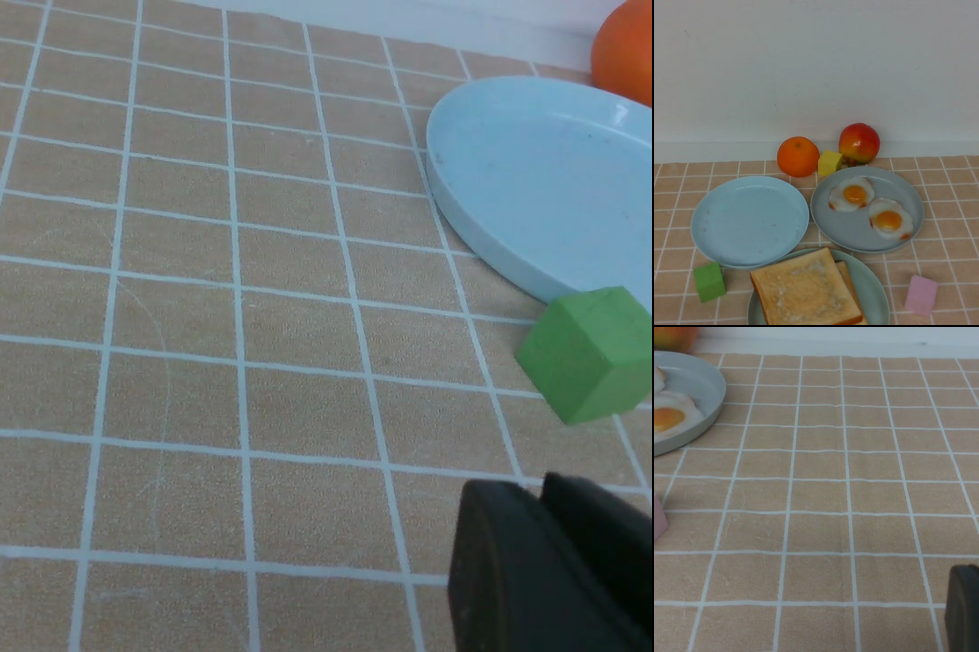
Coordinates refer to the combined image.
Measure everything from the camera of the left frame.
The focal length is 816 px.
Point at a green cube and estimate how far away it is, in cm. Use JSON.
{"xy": [597, 353], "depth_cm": 27.9}
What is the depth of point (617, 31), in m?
0.463
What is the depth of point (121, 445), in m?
0.255
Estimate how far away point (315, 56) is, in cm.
45.1
